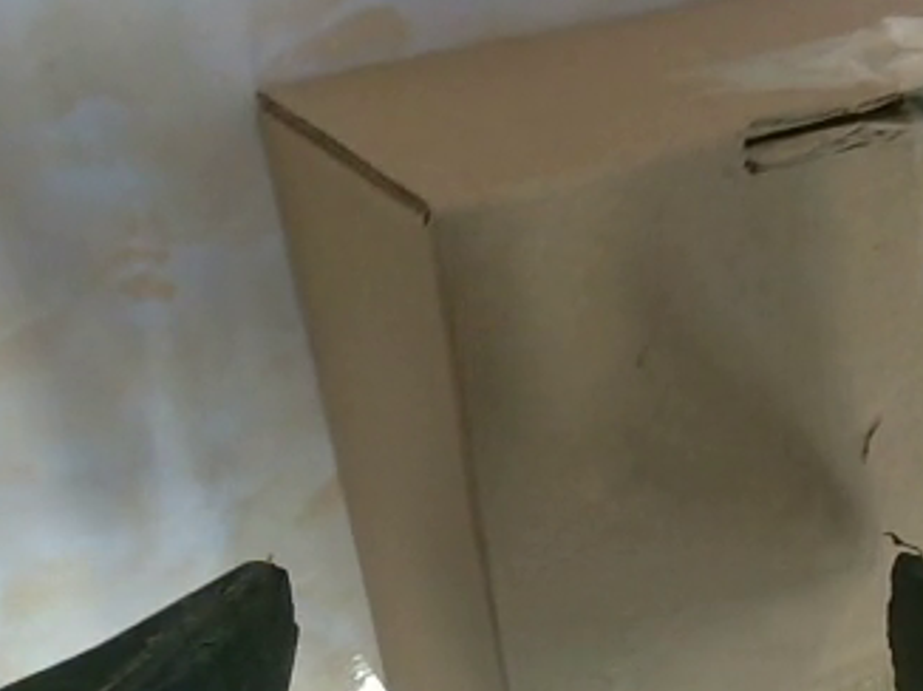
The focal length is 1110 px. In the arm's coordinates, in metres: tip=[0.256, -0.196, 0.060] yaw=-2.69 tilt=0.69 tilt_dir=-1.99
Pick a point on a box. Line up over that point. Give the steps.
Box: at (712, 301)
Where the gripper would land: (585, 588)
Gap right in the image ≈ 0.007 m
Gap up in the image ≈ 0.043 m
Image right, in the arm's axes = (cos(yaw), sin(yaw)) = (cos(-2.69), sin(-2.69)) = (-0.900, -0.436)
Image up, in the arm's axes = (-sin(yaw), cos(yaw)) = (0.436, -0.900)
Move = gap right × image right + gap up × image up = 0.007 × (-0.900, -0.436) + 0.043 × (0.436, -0.900) = (0.012, -0.042) m
New position = tip + move = (0.256, -0.196) + (0.012, -0.042) = (0.268, -0.238) m
Distance to move = √(0.012² + (-0.042)²) = 0.044 m
Lined up before moving (within 0.02 m)? 0.044 ≥ 0.02, so no
